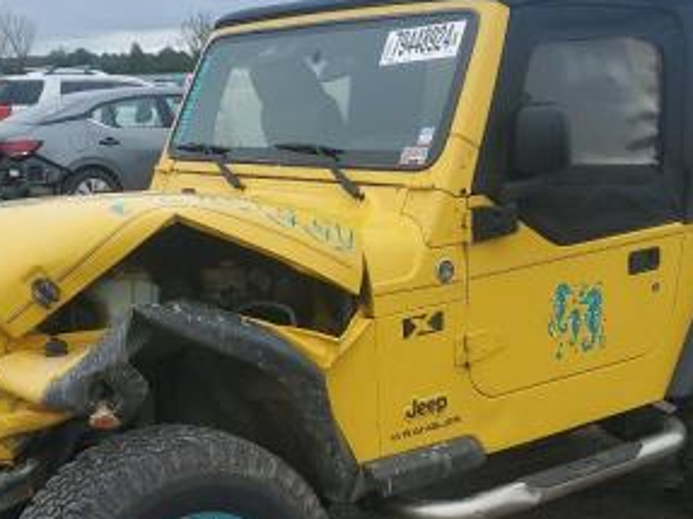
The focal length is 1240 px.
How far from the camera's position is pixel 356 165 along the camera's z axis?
12.9 feet

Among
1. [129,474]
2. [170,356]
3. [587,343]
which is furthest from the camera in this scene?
[587,343]

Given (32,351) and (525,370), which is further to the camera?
(525,370)

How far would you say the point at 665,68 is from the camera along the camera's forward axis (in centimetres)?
435

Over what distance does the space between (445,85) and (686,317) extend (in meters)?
1.31

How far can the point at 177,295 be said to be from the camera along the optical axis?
3.55 m

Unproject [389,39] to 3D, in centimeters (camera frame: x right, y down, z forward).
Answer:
(13, -69, 403)

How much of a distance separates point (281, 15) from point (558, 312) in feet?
4.83

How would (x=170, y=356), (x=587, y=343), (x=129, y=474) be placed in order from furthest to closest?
(x=587, y=343), (x=170, y=356), (x=129, y=474)

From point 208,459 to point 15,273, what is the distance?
65 centimetres

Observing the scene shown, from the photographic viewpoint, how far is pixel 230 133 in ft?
14.7

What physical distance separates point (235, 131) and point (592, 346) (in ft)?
4.75

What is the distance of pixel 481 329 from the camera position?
373 cm

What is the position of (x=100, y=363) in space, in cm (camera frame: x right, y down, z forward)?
(-57, 24, 285)

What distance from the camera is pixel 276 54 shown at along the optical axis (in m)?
4.41

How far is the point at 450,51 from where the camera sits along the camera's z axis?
3.85 m

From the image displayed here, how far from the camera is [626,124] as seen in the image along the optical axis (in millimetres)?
4230

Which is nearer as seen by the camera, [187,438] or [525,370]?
[187,438]

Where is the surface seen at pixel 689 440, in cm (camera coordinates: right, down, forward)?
(125, 66, 458)

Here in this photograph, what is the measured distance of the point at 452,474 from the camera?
3639mm

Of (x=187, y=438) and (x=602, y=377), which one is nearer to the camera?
(x=187, y=438)

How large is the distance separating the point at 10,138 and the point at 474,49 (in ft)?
33.0

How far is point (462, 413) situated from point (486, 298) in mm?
354
